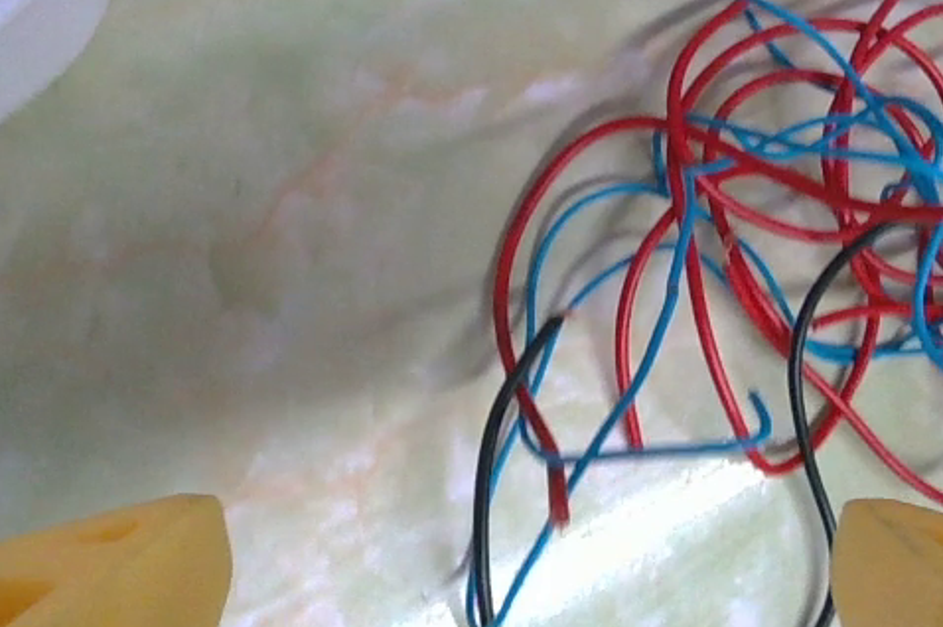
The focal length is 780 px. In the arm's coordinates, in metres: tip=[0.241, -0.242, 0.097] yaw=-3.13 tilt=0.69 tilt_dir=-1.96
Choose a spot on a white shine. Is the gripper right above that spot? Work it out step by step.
White shine: at (620, 541)
Spot straight below the gripper: (416, 417)
Gap right in the image ≈ 0.051 m
Gap up in the image ≈ -0.031 m
Image right, in the arm's axes = (cos(yaw), sin(yaw)) = (cos(-3.13), sin(-3.13)) = (-1.000, -0.012)
Image up, in the arm's axes = (-sin(yaw), cos(yaw)) = (0.012, -1.000)
Move = gap right · image right + gap up · image up = 0.051 · (-1.000, -0.012) + (-0.031) · (0.012, -1.000) = (-0.051, 0.030) m
Target = tip + move = (0.241, -0.242) + (-0.051, 0.030) = (0.190, -0.212) m
Length of the move = √((-0.051)² + 0.030²) = 0.059 m
Lined up (within 0.02 m)? 0.059 ≥ 0.02, so no
